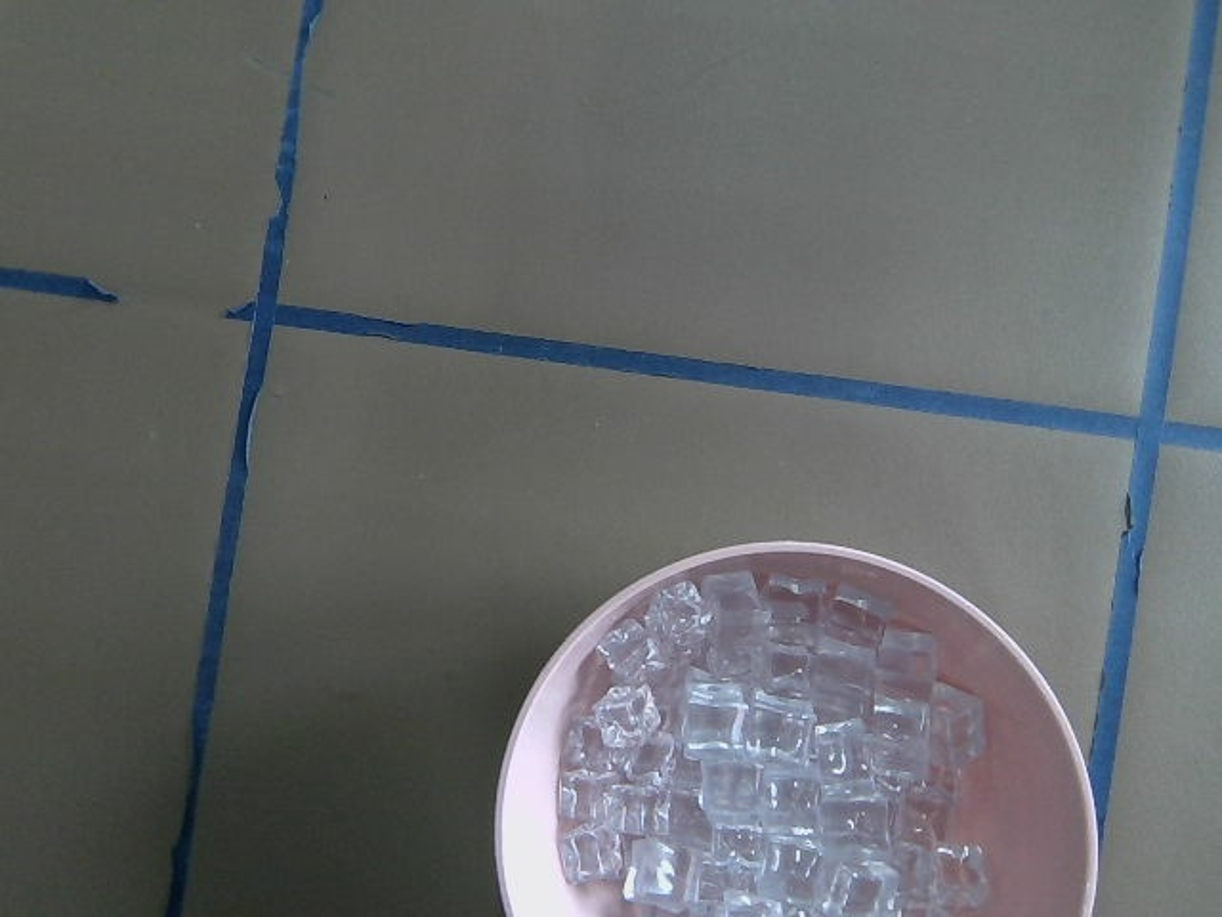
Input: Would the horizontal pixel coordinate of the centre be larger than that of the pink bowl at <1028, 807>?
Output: no
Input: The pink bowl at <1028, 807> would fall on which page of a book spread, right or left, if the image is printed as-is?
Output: right
